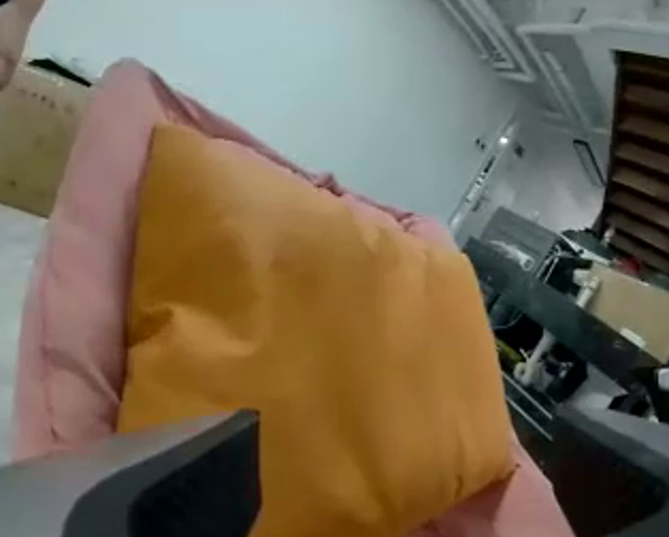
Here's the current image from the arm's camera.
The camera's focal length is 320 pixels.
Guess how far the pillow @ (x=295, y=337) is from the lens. 0.23 meters
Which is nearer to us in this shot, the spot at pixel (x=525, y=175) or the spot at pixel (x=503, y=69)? The spot at pixel (x=503, y=69)
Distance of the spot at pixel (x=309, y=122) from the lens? 2.46 meters
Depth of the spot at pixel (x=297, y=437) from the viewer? 0.21 meters
